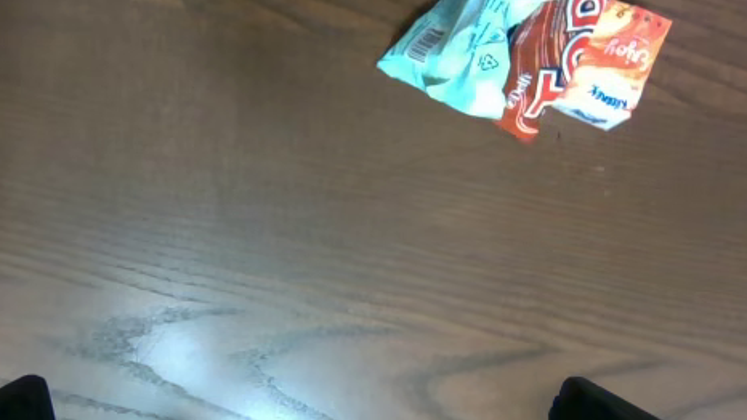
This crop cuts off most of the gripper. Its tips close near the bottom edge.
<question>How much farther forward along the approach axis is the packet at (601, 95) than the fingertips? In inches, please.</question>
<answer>9.7 inches</answer>
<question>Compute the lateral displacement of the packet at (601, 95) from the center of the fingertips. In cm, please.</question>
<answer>18.3 centimetres to the right</answer>
